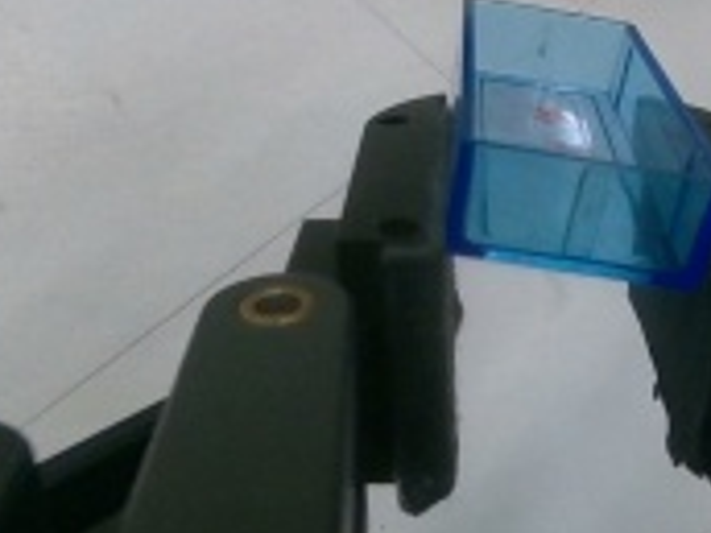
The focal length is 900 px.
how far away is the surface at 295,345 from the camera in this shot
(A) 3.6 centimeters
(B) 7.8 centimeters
B
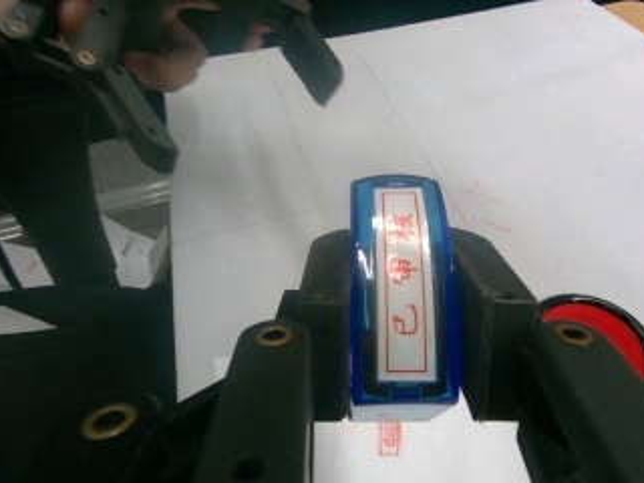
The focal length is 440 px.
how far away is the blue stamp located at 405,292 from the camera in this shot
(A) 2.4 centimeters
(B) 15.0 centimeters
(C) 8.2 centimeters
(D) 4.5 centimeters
C
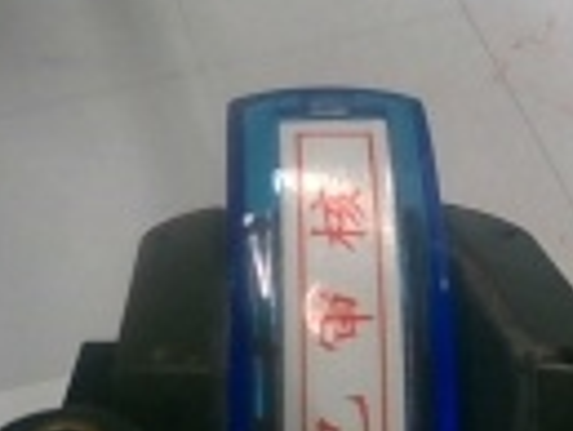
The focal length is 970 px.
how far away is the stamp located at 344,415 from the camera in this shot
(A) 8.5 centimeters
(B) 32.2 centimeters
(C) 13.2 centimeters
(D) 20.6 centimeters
A
